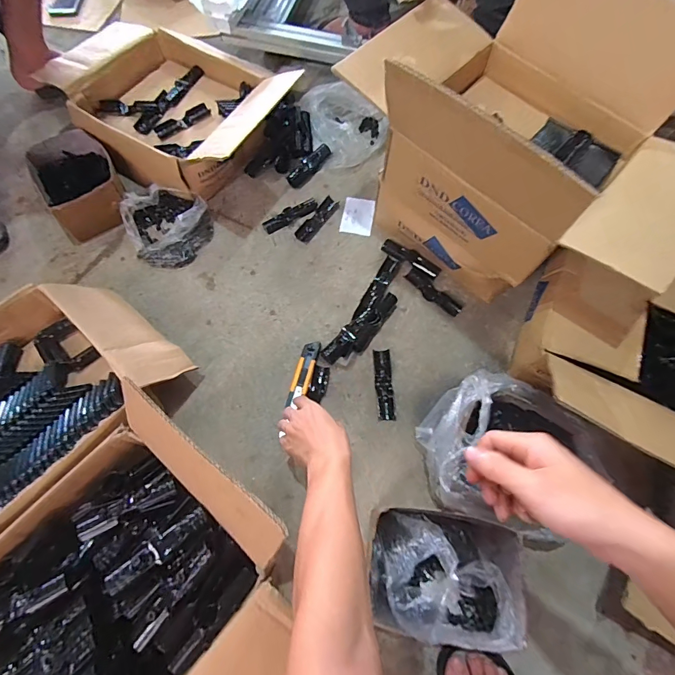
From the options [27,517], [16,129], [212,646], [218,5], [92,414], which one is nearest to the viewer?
[212,646]

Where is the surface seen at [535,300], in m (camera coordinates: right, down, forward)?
(0.352, -0.066, 0.711)

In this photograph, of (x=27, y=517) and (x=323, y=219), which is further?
(x=323, y=219)

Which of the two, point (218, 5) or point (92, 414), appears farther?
point (218, 5)

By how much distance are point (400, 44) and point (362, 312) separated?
44.7 centimetres

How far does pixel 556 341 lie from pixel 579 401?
12.8cm

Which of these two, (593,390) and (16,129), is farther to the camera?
(16,129)

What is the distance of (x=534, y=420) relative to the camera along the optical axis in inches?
25.81

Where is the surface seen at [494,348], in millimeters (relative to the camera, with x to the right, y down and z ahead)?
(297, 21, 759)

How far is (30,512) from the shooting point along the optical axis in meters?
0.539

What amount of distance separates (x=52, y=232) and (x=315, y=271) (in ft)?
1.970

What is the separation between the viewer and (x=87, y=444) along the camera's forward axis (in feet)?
1.858

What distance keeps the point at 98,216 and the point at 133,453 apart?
536 mm

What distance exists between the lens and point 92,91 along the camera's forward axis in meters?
0.866

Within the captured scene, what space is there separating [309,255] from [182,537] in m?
0.562

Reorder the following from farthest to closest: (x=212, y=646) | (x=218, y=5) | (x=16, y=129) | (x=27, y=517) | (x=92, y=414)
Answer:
1. (x=16, y=129)
2. (x=218, y=5)
3. (x=92, y=414)
4. (x=27, y=517)
5. (x=212, y=646)

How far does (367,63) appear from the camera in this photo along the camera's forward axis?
0.621 m

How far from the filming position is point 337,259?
0.837 metres

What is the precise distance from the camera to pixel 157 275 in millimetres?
826

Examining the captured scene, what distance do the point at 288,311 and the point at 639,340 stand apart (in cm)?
59.4

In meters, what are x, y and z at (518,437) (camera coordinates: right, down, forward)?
(0.162, 0.089, 0.358)

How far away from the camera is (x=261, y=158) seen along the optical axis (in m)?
0.918

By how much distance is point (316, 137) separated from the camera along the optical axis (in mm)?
945
